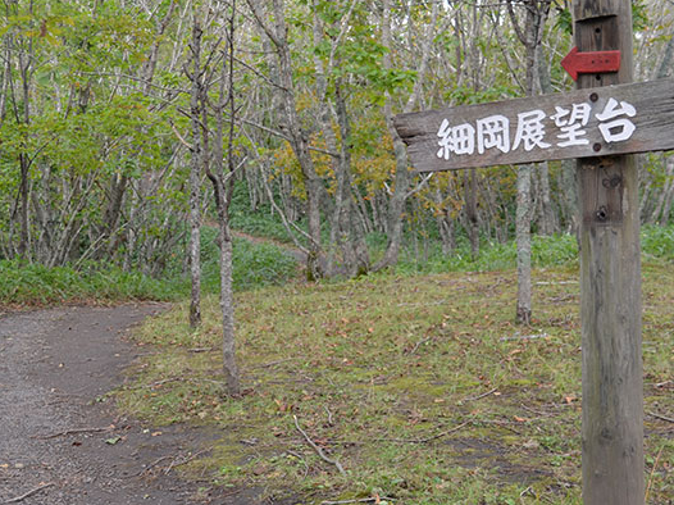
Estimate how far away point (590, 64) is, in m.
2.982
